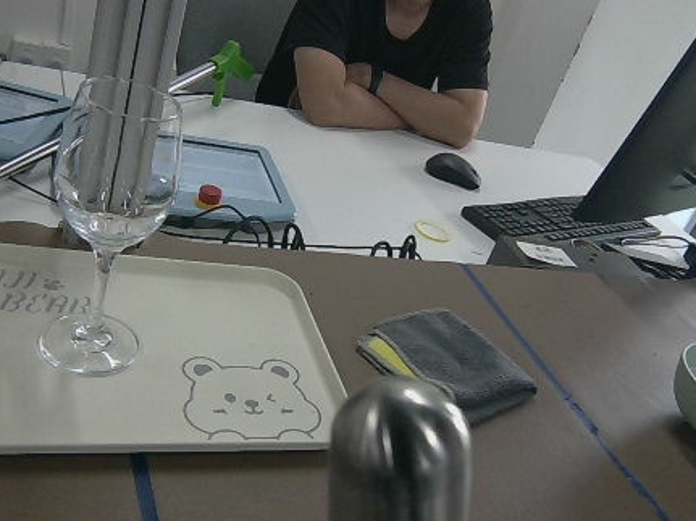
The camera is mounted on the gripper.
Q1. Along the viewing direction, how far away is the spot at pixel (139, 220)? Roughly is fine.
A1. 19 inches.

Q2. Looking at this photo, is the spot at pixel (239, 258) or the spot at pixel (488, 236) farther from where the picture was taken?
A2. The spot at pixel (488, 236).

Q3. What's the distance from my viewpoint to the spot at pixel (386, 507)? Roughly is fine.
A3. 4 inches.

